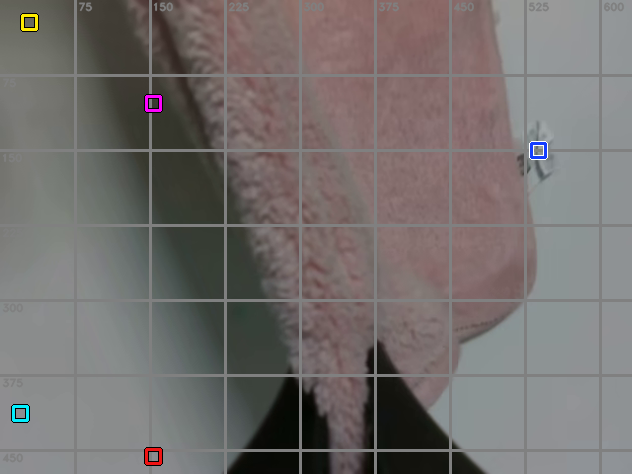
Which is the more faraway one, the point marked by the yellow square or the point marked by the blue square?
the point marked by the blue square
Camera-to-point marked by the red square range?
approximately 281 millimeters
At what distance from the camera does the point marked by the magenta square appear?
approximately 271 millimeters
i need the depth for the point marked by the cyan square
approximately 270 millimeters
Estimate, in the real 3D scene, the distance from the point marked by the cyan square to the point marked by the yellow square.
approximately 172 millimeters
